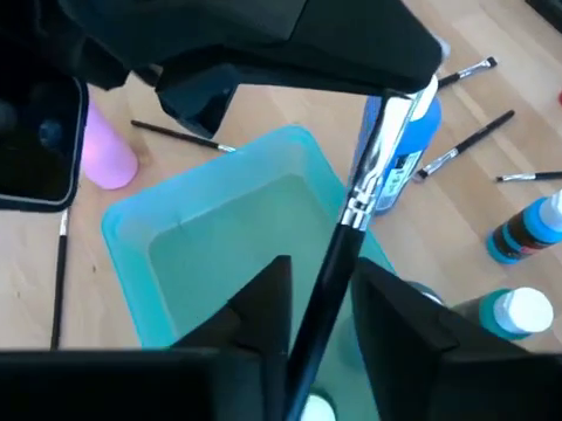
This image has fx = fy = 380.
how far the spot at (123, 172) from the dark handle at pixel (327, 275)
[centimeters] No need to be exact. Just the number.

33

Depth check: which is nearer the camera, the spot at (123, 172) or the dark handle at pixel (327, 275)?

dark handle at pixel (327, 275)

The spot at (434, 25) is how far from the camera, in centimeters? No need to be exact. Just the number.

44

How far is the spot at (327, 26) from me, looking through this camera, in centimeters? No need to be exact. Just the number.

9

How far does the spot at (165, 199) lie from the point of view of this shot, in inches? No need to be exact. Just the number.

13

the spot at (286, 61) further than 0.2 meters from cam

No

